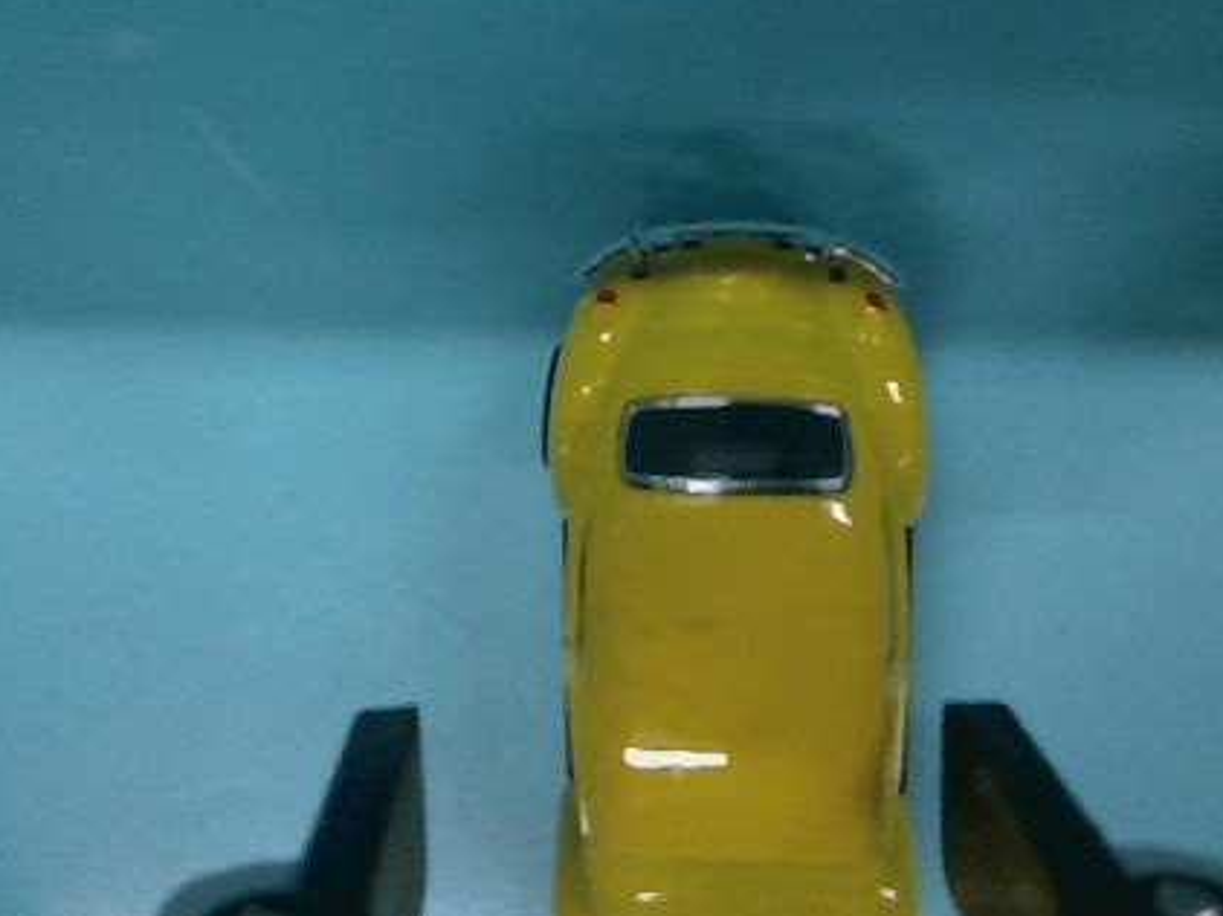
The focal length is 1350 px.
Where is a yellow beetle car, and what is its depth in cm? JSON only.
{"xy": [731, 424], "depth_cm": 15.3}
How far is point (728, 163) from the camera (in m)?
0.184
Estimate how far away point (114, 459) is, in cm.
19.9
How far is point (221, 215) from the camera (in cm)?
19.3
